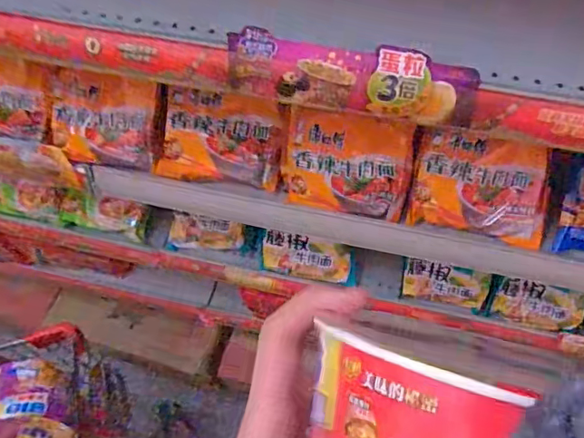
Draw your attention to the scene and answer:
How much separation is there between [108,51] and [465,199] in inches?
17.13

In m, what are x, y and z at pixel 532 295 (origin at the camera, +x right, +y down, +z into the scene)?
(0.358, 0.113, 0.735)

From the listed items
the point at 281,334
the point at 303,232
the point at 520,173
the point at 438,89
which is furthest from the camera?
the point at 303,232

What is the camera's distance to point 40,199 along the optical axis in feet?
3.004

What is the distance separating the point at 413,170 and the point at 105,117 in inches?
14.76

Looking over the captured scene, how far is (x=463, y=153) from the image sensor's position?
0.548m

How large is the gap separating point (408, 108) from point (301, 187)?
0.769 ft

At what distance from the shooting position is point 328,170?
58.9cm

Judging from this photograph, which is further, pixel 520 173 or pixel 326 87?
pixel 520 173

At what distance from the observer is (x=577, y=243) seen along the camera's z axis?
563 mm

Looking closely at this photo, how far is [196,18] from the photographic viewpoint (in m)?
0.640

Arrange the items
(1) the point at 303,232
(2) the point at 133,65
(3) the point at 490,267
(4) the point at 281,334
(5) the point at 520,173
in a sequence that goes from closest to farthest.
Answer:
(4) the point at 281,334 → (5) the point at 520,173 → (2) the point at 133,65 → (3) the point at 490,267 → (1) the point at 303,232

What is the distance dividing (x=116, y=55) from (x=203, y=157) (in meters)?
0.146

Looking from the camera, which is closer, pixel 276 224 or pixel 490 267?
pixel 490 267

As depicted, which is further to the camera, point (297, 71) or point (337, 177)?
point (337, 177)

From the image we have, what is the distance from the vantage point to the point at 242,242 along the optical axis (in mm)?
862

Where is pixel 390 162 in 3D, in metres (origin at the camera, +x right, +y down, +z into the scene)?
(0.109, -0.062, 0.566)

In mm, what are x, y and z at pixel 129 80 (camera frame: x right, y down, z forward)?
(-186, -161, 636)

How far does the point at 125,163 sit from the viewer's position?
682 mm

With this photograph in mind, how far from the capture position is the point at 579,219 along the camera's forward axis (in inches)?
21.67

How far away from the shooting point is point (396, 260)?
0.785 metres

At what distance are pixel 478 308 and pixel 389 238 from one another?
17.5 centimetres

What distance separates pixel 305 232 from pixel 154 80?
315 millimetres
